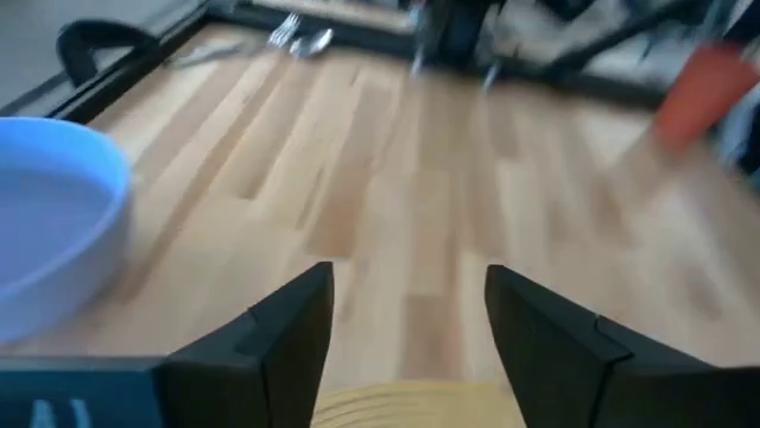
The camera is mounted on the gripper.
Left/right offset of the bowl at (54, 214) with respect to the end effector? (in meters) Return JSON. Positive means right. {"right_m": -0.242}
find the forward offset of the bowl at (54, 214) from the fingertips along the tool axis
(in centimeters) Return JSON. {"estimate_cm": 15.5}
